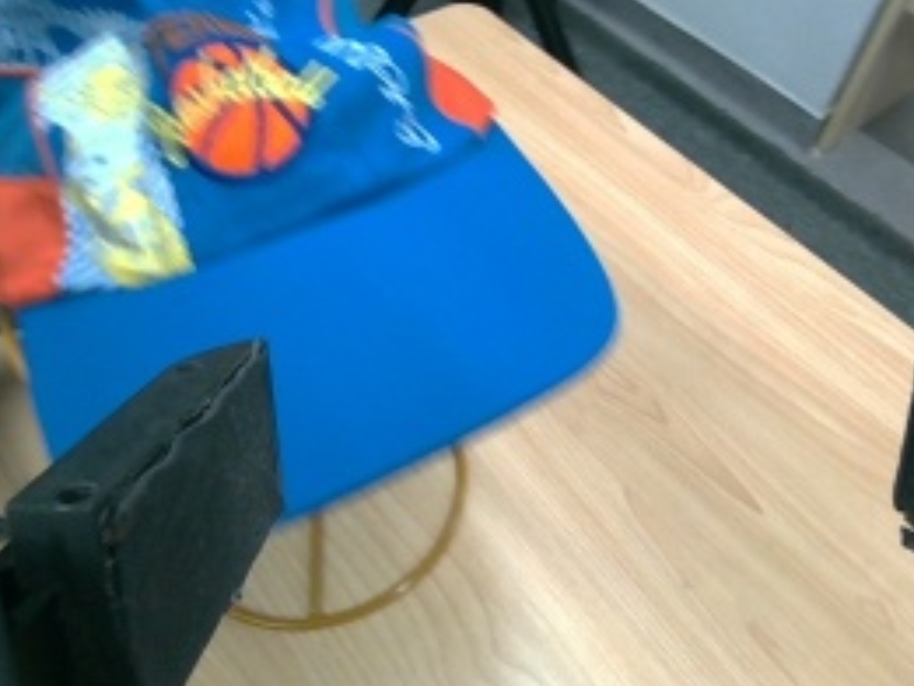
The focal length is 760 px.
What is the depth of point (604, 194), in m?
0.558
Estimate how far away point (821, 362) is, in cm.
48.4
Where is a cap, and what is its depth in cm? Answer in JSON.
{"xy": [236, 176], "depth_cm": 18.1}
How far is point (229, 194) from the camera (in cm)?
18.2
